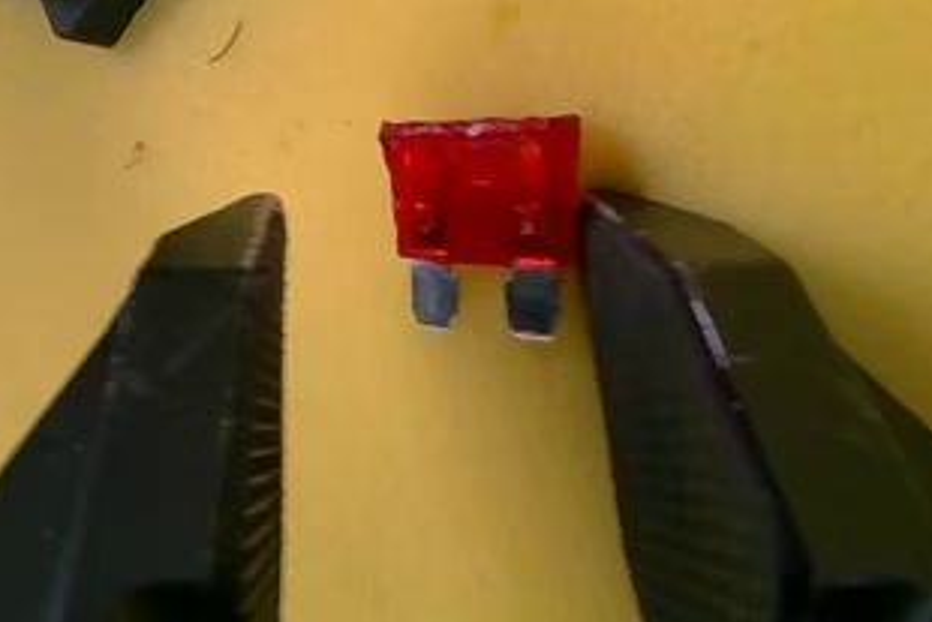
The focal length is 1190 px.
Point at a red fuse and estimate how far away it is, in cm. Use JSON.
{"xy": [482, 190], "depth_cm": 9.4}
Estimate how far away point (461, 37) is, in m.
0.110
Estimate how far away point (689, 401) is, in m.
0.069
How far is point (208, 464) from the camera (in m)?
0.066
